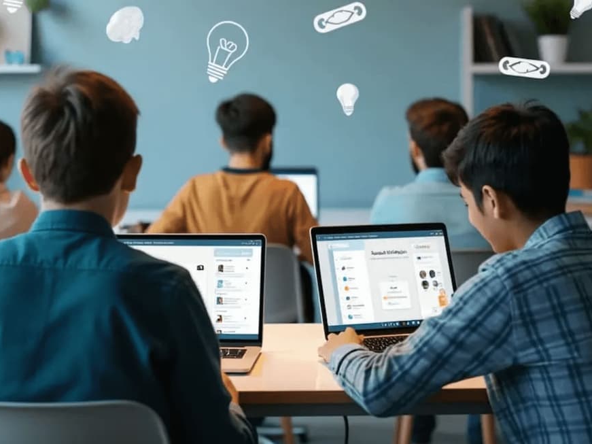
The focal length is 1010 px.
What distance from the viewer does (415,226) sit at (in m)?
2.31

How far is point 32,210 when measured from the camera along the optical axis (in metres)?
3.50

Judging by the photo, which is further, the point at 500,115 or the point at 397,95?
the point at 397,95

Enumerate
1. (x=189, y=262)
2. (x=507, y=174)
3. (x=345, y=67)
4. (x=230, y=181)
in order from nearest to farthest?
(x=507, y=174), (x=189, y=262), (x=230, y=181), (x=345, y=67)

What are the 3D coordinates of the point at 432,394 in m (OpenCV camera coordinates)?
(0.25, 0.31, 1.82)

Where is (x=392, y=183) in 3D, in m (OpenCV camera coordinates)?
(0.48, -0.19, 5.06)

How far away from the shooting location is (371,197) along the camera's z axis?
16.6ft

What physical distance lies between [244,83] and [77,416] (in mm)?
3726

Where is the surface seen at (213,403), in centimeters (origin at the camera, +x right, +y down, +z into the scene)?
(-12, 26, 142)

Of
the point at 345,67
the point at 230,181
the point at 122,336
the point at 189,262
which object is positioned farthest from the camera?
the point at 345,67

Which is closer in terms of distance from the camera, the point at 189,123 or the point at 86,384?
the point at 86,384

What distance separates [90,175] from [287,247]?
1.69 metres

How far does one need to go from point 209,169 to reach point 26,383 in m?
3.70

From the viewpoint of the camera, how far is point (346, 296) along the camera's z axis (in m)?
2.23

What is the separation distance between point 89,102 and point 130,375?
1.25 ft

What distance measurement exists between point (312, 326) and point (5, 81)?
3.08 m

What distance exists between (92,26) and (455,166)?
11.3 ft

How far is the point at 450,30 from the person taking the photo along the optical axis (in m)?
4.92

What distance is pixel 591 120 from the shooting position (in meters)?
4.85

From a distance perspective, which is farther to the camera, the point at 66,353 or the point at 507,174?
the point at 507,174

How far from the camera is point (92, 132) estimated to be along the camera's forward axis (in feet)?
4.52

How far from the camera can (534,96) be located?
4.96 metres

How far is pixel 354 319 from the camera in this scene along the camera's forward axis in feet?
7.30
